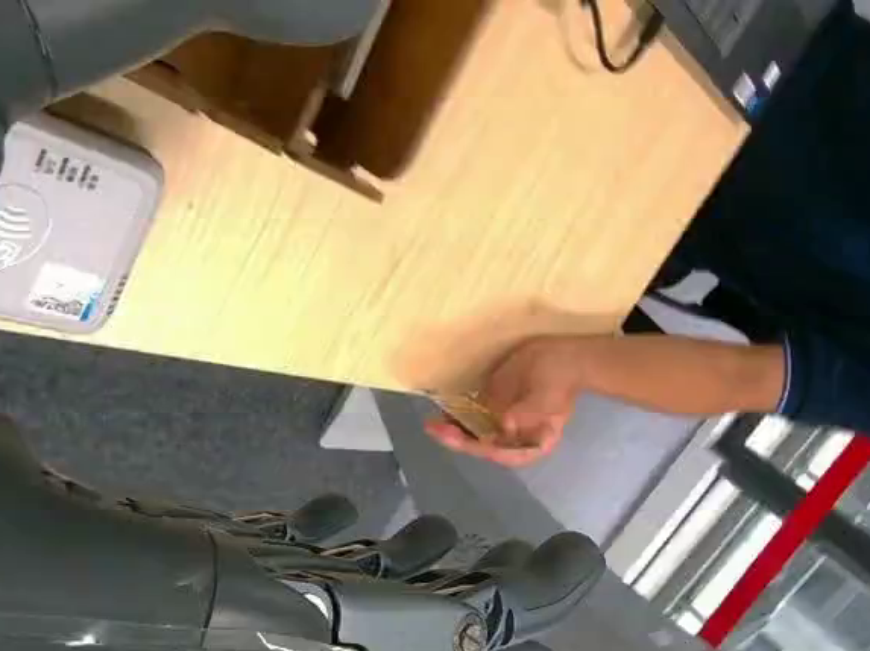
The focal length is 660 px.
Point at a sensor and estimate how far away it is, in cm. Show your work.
Location: (64, 228)
Endpoints: (26, 323), (97, 133)
Span in the image = √((97 − 26)² + (323 − 133)²) = 203 px
Actual span ≈ 8.4 cm
Depth = focal length × actual span ÷ span in the image = 660 × 8.4 ÷ 203 = 27.3 cm
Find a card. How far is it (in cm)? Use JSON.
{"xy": [471, 415], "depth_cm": 54.1}
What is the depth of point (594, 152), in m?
0.457
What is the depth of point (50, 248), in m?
0.260
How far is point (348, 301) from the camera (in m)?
0.403
